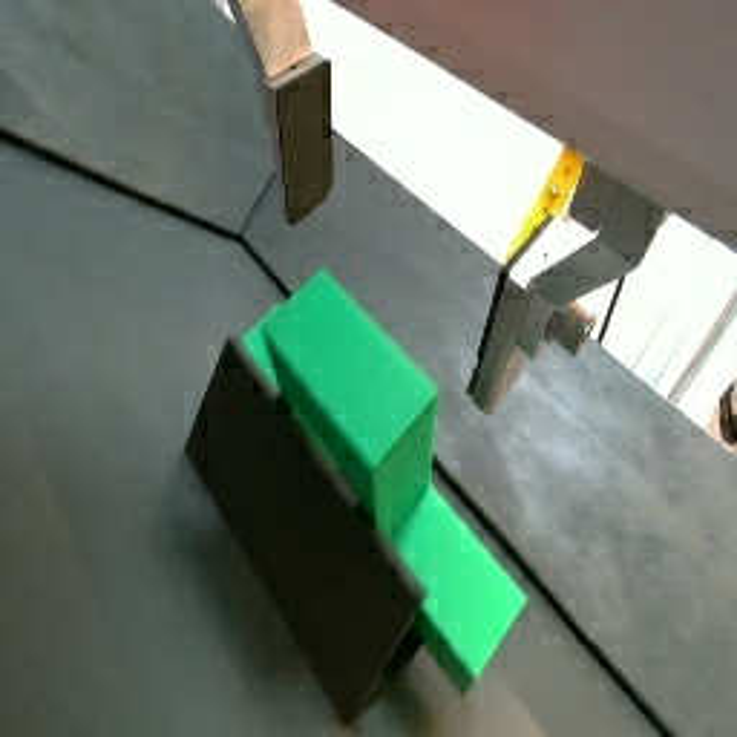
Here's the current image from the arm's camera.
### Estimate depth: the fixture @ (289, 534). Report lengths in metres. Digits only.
0.180

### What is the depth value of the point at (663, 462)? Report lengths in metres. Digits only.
0.387

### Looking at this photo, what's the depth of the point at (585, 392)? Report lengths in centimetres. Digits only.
42.2

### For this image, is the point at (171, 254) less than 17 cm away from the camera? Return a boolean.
False

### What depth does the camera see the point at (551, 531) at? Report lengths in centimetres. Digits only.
36.3

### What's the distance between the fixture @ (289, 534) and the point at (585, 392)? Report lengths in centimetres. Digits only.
34.3

